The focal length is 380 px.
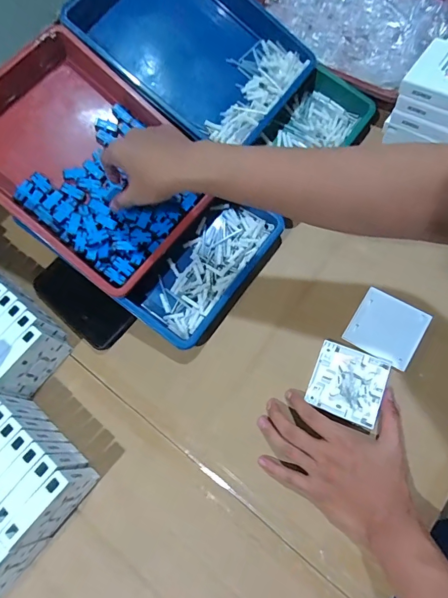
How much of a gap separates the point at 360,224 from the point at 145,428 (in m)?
0.36

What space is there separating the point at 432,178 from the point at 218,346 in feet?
1.04

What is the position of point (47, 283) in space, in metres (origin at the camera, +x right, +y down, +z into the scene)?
(-0.264, -0.023, 0.573)

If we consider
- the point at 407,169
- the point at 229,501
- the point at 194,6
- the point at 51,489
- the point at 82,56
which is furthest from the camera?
the point at 194,6

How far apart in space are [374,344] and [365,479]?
0.17 metres

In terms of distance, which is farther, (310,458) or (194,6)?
(194,6)

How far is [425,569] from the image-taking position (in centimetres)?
34.5

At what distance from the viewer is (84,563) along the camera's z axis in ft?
1.53

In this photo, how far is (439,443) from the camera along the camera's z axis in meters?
0.46

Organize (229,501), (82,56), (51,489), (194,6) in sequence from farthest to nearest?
(194,6) → (82,56) → (229,501) → (51,489)

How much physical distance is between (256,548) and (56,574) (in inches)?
9.59

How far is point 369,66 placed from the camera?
0.64 meters

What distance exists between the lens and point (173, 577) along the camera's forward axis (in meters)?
0.45

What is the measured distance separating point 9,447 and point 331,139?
0.61 metres

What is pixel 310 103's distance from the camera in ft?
2.04

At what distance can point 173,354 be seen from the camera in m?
0.54

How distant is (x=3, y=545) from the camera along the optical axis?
1.306 feet

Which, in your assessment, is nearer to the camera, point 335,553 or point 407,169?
point 407,169

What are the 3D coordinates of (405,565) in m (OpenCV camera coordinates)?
(0.167, 0.245, 0.353)

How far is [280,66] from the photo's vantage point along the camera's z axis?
23.69 inches

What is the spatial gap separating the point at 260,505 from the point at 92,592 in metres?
0.23

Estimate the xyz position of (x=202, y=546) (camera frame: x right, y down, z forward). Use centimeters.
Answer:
(-2.5, 29.5, 45.6)

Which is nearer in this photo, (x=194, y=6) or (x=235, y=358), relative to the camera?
(x=235, y=358)
